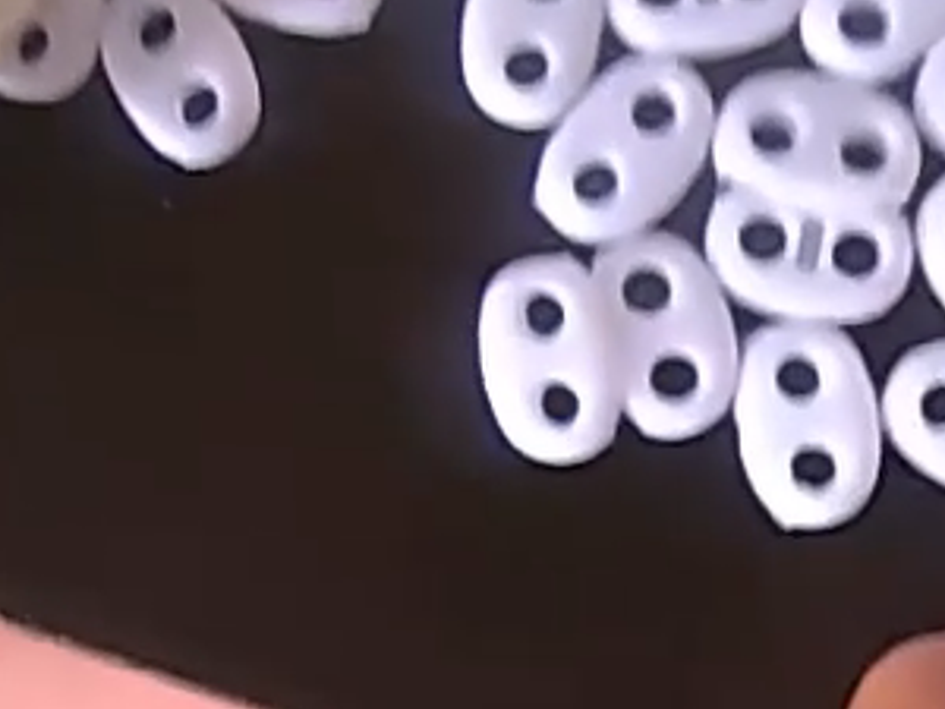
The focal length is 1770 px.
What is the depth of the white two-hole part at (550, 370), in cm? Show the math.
Edges: (550, 254), (550, 466)
Actual span: about 2.3 cm
Span in pixels = 466 - 254 = 212 px
Depth = focal length * actual span / span in pixels = 1770 * 2.3 / 212 = 19.2 cm
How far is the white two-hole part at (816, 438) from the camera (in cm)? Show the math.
Edges: (807, 324), (807, 531)
Actual span: about 2.3 cm
Span in pixels = 531 - 324 = 207 px
Depth = focal length * actual span / span in pixels = 1770 * 2.3 / 207 = 19.7 cm
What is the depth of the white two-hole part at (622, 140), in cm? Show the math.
Edges: (693, 70), (558, 232)
Actual span: about 2.4 cm
Span in pixels = sqrt((693 - 558)^2 + (232 - 70)^2) = 211 px
Depth = focal length * actual span / span in pixels = 1770 * 2.4 / 211 = 20.1 cm
